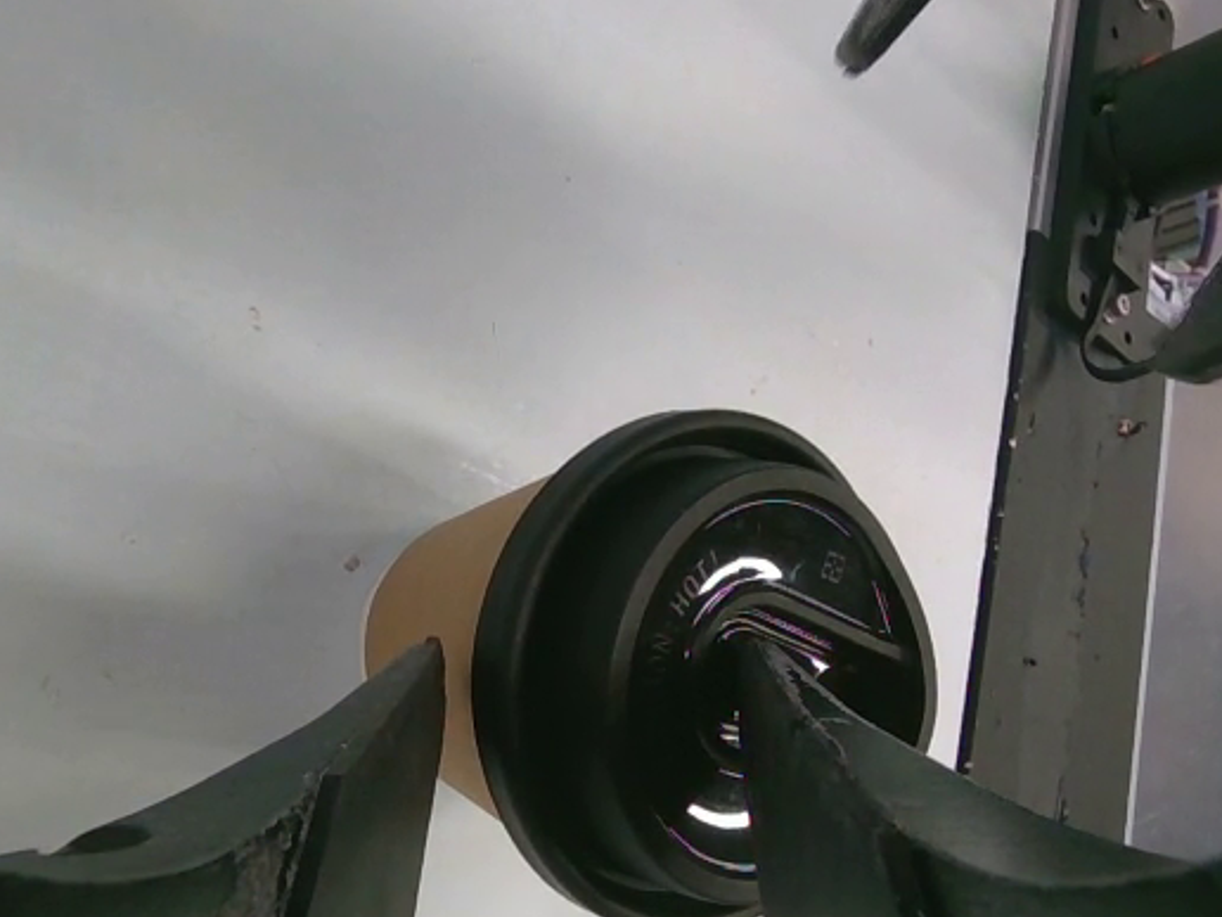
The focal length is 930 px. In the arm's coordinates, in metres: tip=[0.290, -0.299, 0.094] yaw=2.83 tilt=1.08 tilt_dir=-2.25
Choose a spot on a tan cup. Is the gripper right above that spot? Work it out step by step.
Tan cup: pixel (432, 591)
Where the gripper would land: (584, 666)
Gap right in the image ≈ -0.009 m
Gap up in the image ≈ 0.014 m
Image right, in the arm's axes = (cos(yaw), sin(yaw)) = (cos(2.83), sin(2.83)) = (-0.952, 0.307)
Image up, in the arm's axes = (-sin(yaw), cos(yaw)) = (-0.307, -0.952)
Move = gap right × image right + gap up × image up = -0.009 × (-0.952, 0.307) + 0.014 × (-0.307, -0.952) = (0.004, -0.016) m
Goal = tip + move = (0.290, -0.299) + (0.004, -0.016) = (0.294, -0.315) m
Length of the move = √(0.004² + (-0.016)²) = 0.016 m
Lined up (within 0.02 m)? 0.016 < 0.02, so yes
